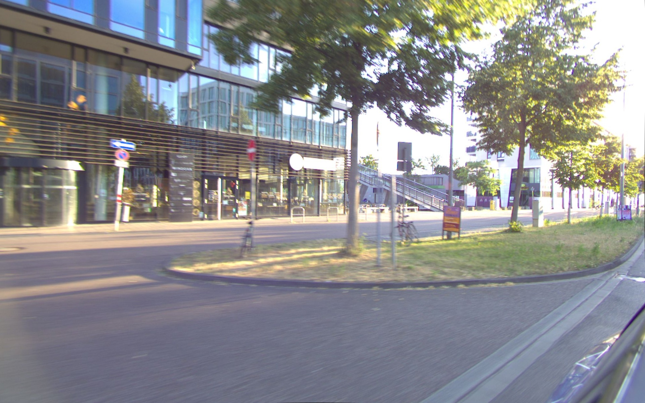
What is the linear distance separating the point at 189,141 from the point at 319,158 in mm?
8951

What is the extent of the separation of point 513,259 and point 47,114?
18.2 meters

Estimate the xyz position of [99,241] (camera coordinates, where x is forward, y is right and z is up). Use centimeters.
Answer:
(1048, -686, -132)

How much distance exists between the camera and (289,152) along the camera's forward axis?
2220 centimetres

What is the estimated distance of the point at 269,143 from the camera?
2154cm

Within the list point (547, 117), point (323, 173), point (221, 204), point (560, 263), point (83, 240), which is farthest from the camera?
point (323, 173)

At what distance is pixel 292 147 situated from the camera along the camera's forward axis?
22681 mm

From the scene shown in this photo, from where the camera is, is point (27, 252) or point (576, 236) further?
point (576, 236)

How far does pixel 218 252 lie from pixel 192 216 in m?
11.0

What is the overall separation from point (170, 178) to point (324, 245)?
10959mm

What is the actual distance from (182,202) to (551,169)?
2137 centimetres

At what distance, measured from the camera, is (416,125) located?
9.05m

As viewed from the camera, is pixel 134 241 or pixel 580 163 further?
pixel 580 163

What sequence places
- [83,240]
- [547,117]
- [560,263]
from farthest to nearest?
[547,117] → [83,240] → [560,263]

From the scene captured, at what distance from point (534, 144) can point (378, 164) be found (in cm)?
1166

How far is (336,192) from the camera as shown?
1004 inches

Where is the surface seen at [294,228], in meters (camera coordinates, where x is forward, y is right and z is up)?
(15.66, -1.11, -1.38)

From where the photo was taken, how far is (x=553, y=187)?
58486mm

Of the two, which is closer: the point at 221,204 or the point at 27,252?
the point at 27,252

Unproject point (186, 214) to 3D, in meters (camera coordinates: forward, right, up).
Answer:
(17.73, -6.97, -0.84)

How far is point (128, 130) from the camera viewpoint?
16454 millimetres

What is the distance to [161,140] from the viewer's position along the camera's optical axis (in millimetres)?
17672

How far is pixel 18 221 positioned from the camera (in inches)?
539
